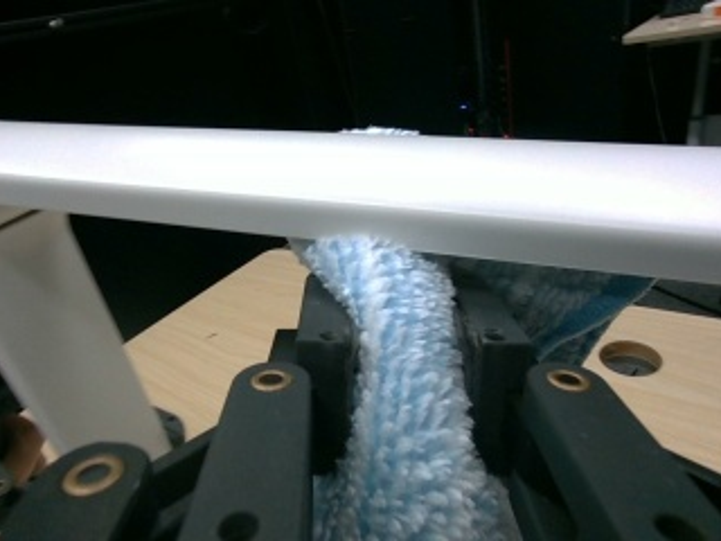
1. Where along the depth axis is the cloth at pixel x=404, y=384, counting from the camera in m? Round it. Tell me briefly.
0.08 metres, roughly.
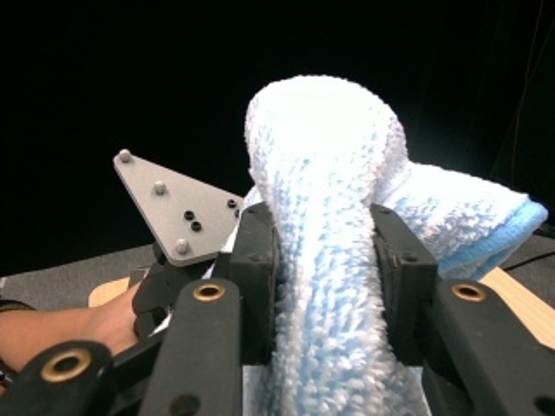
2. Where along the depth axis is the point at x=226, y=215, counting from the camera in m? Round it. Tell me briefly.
0.19 metres, roughly.
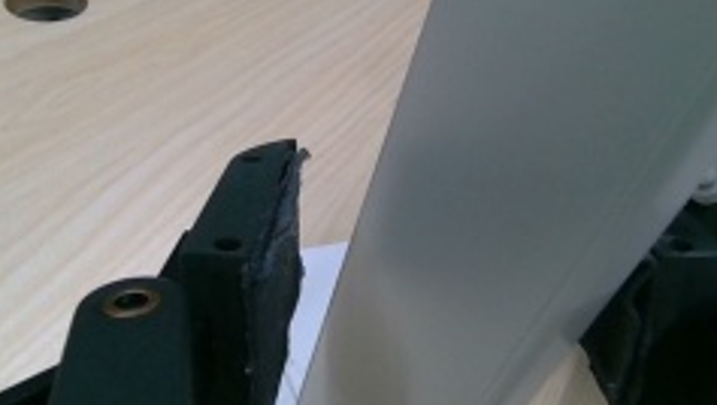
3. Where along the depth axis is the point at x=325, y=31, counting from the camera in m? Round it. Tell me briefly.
0.45 metres, roughly.
